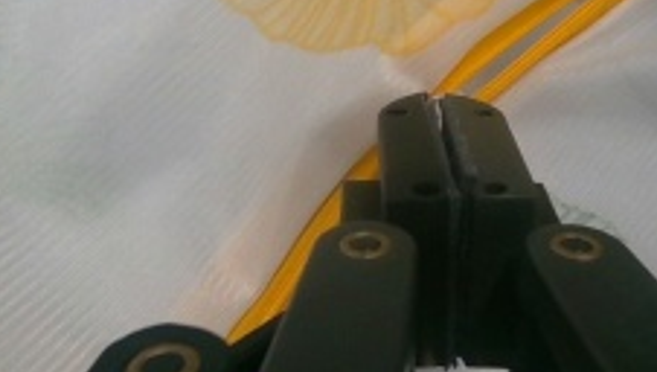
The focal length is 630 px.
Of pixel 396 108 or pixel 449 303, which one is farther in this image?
pixel 396 108

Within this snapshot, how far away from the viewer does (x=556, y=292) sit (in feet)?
0.213

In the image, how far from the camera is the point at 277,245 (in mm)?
101

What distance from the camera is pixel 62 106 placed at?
10.9cm

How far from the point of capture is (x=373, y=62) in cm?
11.7

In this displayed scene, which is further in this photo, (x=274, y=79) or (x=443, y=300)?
(x=274, y=79)

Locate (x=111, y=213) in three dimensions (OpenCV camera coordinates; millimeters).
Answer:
(-33, 4, 102)

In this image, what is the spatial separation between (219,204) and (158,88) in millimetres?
28

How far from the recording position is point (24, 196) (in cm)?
10.4

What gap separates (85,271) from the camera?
10.2 cm

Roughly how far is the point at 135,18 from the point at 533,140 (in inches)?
3.07

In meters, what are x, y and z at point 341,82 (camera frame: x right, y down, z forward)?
(0.003, -0.018, 0.112)

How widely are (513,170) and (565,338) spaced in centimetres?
2.8

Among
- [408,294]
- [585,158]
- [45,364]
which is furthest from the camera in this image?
[585,158]

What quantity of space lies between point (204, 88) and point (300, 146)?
0.078 feet

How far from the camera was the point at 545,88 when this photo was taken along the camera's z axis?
12.4 cm

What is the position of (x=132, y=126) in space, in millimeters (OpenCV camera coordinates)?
(-33, -10, 111)

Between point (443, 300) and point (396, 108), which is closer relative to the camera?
point (443, 300)

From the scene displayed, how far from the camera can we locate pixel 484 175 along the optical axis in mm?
82

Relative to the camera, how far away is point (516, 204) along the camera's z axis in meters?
0.078

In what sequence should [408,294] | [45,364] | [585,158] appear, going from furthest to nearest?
[585,158] → [45,364] → [408,294]

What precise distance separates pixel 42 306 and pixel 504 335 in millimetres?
67
